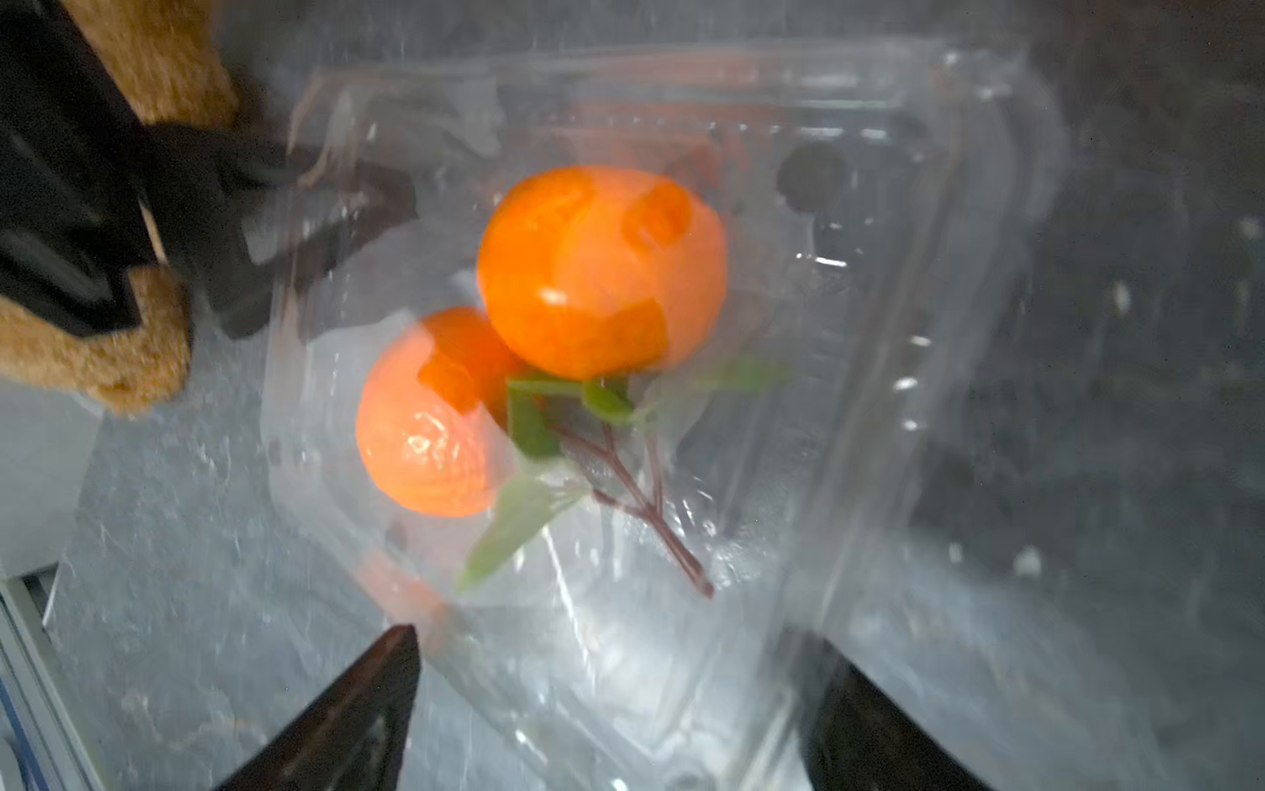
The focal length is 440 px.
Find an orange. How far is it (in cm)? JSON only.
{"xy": [432, 397], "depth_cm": 13.6}
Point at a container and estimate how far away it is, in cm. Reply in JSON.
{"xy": [871, 160], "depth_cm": 13.6}
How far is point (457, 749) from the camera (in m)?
0.189
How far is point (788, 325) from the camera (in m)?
0.144
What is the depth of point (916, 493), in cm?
12.9
